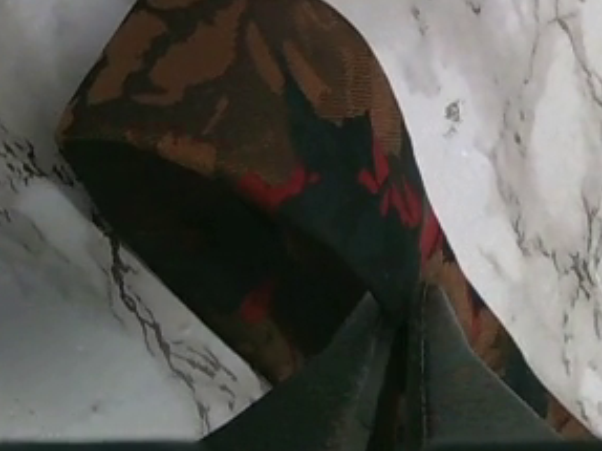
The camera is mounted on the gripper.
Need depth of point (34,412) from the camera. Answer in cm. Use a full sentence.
From the viewpoint of this photo, point (34,412) is 15.7 centimetres away.

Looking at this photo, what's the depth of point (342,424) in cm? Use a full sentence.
From the lens, point (342,424) is about 8.5 centimetres away.

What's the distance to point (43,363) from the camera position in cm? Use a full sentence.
Point (43,363) sits 15.5 centimetres from the camera.

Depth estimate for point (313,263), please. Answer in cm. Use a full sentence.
In camera coordinates, point (313,263) has a depth of 13.1 centimetres.

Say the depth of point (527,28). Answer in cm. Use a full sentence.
The camera depth at point (527,28) is 18.7 centimetres.

